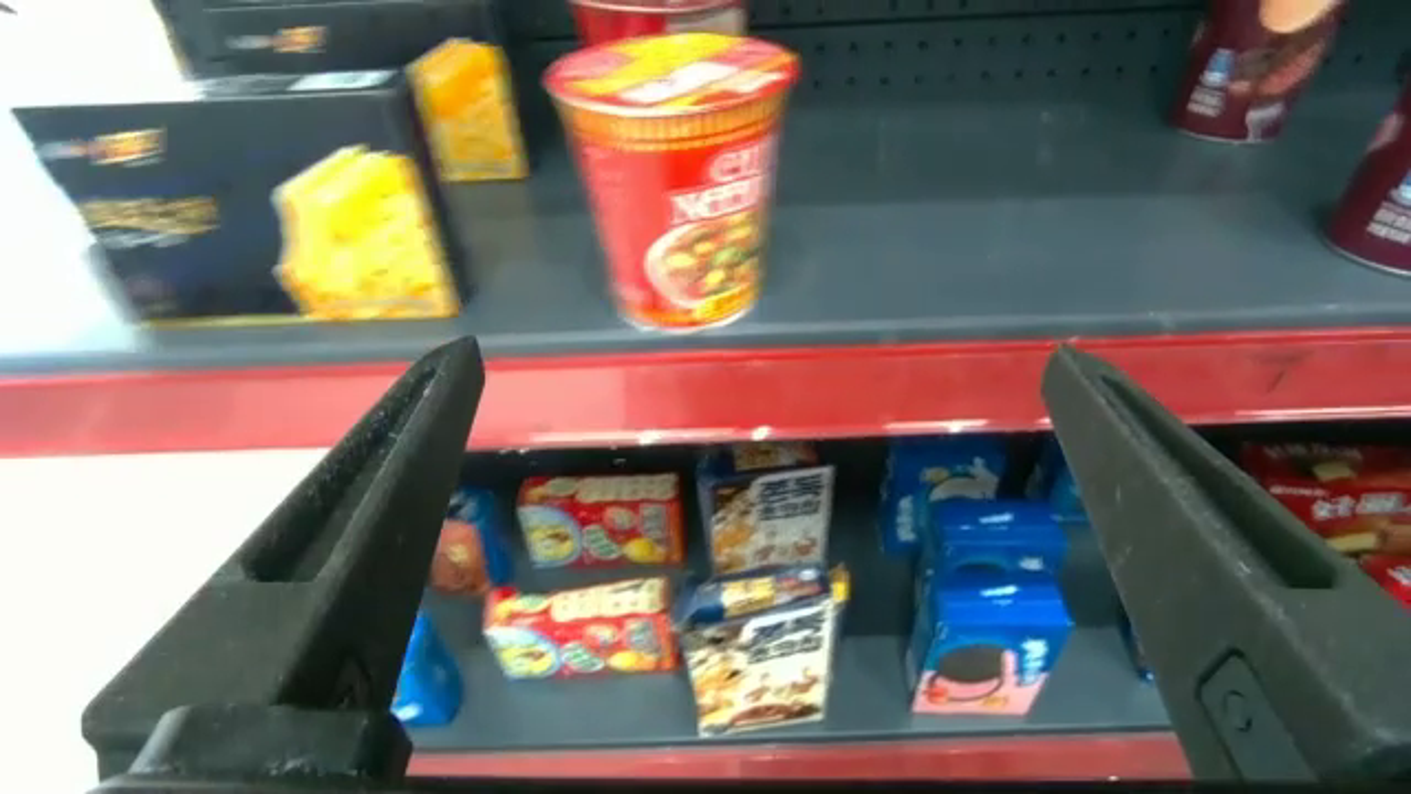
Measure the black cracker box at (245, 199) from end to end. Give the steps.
True size ≈ 13.7 cm
Endpoints: (77, 206), (438, 192)
Apparent size = √((438 - 77)² + (206 - 192)²) = 361 px
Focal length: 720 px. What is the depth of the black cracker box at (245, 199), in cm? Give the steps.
Distance = focal length · true size / apparent size = 720 · 13.7 / 361 = 27.3 cm
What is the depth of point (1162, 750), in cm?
54.9
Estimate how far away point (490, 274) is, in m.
0.33
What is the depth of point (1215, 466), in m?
0.09
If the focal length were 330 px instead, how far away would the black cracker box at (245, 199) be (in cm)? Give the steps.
Distance = focal length · true size / apparent size = 330 · 13.7 / 361 = 12.5 cm
